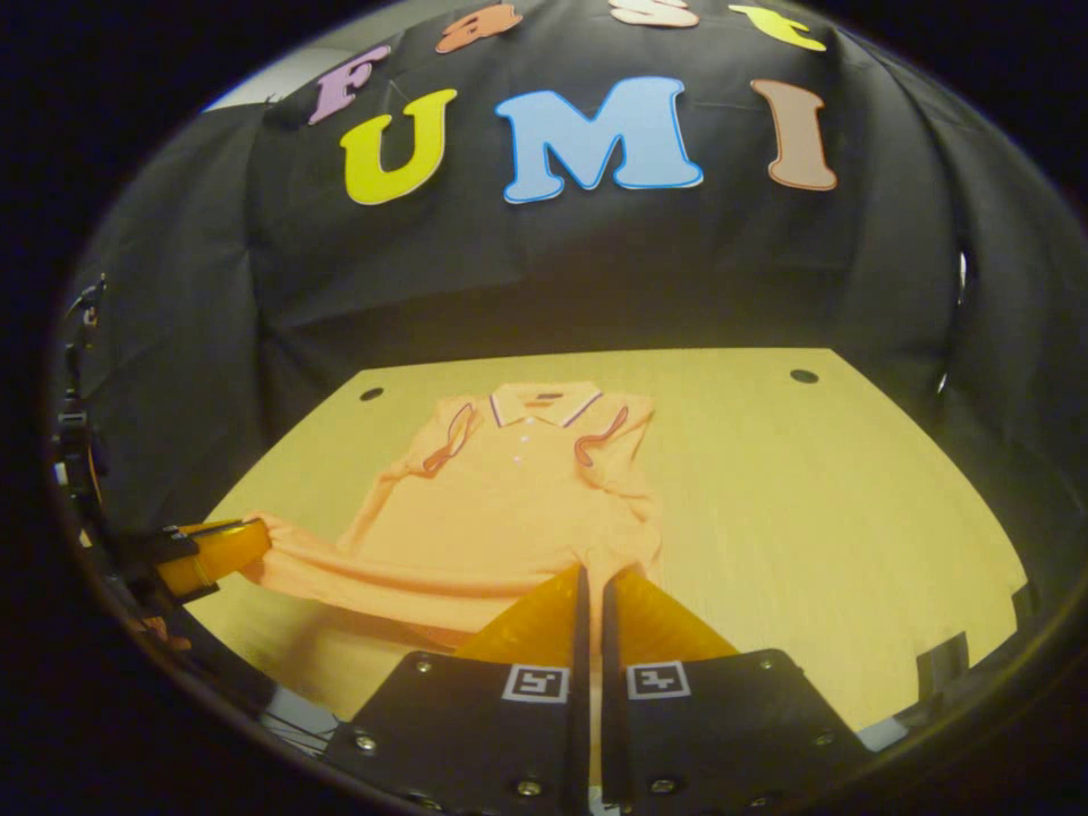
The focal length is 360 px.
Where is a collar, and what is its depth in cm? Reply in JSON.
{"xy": [568, 394], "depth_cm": 56.9}
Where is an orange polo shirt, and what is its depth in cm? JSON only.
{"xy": [512, 500], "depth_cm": 38.2}
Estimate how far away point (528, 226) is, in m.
0.556
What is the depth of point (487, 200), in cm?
52.3
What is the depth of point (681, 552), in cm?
30.5
